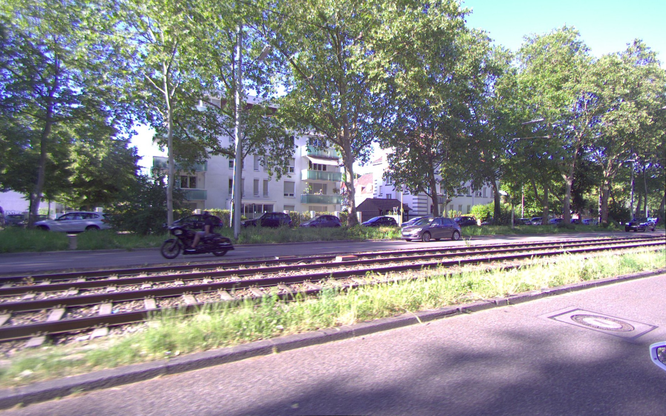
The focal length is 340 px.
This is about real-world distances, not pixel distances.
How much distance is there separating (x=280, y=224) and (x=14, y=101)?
14.6 metres

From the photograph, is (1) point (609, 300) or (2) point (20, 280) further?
(2) point (20, 280)

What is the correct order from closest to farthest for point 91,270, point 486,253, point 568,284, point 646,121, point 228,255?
1. point 568,284
2. point 91,270
3. point 228,255
4. point 486,253
5. point 646,121

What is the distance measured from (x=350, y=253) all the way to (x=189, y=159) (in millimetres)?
13328

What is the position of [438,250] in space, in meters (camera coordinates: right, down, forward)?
(4.46, 1.63, 14.70)

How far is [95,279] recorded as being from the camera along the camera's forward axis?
834 cm

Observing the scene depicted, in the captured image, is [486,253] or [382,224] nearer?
[486,253]

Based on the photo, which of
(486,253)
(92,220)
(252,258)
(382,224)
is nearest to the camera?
(252,258)

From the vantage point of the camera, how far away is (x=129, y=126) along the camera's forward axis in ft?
81.9

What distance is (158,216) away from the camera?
20.5m

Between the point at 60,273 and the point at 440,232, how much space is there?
1863cm

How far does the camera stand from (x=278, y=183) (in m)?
42.0

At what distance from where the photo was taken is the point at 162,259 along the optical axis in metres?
11.5

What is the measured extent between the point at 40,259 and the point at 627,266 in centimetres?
1787

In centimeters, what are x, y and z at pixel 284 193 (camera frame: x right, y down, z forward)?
(-637, -201, 4247)

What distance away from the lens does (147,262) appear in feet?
33.9

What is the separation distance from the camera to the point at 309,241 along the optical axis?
1979 cm

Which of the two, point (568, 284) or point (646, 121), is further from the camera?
point (646, 121)

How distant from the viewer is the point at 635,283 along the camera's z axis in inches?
294

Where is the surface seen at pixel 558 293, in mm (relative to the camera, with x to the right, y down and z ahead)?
(4227, 1504, 6474)

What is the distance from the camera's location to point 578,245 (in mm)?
17587

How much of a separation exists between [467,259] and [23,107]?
2243 cm

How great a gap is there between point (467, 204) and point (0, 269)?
61.1 m
